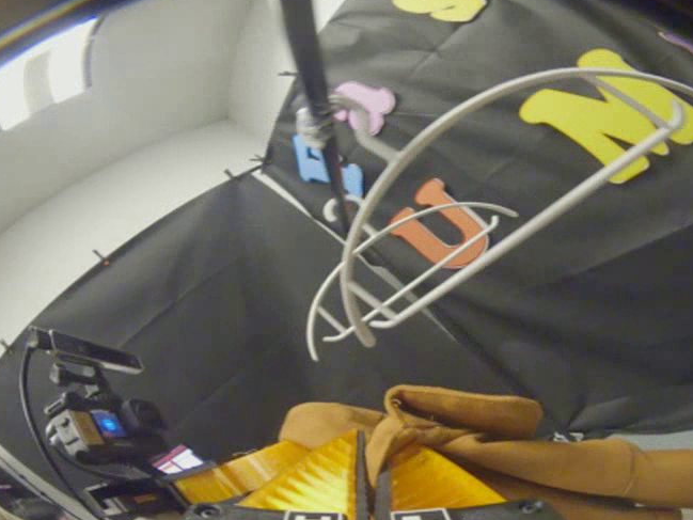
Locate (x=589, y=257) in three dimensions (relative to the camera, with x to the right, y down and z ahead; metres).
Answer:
(0.586, -0.051, 0.620)

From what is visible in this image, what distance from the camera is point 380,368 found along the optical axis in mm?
1068

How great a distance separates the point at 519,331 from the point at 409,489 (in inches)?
33.50

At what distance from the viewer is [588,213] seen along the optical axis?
0.587 metres

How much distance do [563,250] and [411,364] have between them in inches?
25.07

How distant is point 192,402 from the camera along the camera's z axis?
1093 millimetres

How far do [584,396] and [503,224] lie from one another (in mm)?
649

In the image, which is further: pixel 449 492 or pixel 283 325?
pixel 283 325

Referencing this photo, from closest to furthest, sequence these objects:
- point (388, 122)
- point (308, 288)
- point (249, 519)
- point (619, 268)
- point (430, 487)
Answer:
point (249, 519) < point (430, 487) < point (619, 268) < point (388, 122) < point (308, 288)

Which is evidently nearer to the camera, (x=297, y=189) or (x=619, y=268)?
(x=619, y=268)

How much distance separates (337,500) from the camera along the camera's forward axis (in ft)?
0.228

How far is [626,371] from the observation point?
0.605 metres

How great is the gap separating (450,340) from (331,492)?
2.970 feet

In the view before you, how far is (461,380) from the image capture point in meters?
0.912

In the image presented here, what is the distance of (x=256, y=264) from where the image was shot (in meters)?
1.253

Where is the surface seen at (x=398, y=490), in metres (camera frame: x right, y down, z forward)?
(0.016, 0.079, 0.074)

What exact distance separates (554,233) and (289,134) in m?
0.856

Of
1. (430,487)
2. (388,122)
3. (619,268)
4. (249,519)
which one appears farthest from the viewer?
(388,122)

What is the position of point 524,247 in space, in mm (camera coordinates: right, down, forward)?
(435, -60, 715)

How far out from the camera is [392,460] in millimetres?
94

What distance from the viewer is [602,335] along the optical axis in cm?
63.8

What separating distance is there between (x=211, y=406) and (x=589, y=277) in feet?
4.702
